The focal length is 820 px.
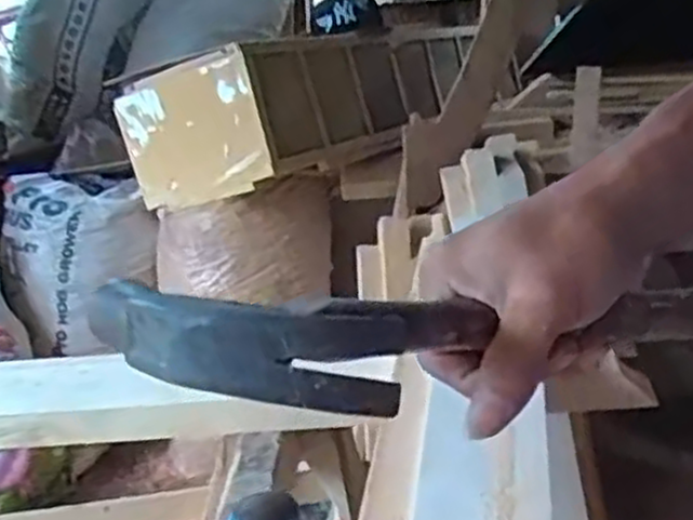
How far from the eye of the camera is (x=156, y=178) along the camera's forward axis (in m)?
1.610

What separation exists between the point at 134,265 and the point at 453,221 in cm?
91.7

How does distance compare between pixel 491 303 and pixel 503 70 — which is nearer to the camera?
pixel 491 303

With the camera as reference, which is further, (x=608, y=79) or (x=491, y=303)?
(x=608, y=79)

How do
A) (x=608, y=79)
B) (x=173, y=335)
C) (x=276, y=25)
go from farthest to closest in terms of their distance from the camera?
(x=276, y=25) → (x=608, y=79) → (x=173, y=335)

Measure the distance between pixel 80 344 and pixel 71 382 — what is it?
3.588 feet

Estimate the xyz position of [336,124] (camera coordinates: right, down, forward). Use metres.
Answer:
(-0.016, -0.262, 1.652)

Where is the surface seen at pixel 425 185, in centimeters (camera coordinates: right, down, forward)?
(16.3, -14.8, 168.0)

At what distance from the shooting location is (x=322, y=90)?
1617mm

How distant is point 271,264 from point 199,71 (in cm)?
54.1

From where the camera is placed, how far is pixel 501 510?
59.0cm

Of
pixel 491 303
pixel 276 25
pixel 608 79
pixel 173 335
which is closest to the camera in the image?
pixel 173 335

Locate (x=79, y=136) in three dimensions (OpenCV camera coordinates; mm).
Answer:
(-725, -329, 2337)

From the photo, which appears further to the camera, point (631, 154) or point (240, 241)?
point (240, 241)

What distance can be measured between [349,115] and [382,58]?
0.195 metres

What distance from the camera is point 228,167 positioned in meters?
1.518

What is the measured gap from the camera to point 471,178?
151.8 cm

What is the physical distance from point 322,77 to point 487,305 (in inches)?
52.54

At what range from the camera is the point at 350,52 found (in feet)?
5.667

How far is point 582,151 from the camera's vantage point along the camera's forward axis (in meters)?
1.689

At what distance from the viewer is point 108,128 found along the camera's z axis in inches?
98.91

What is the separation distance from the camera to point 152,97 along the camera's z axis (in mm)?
1597

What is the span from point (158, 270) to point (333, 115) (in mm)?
564
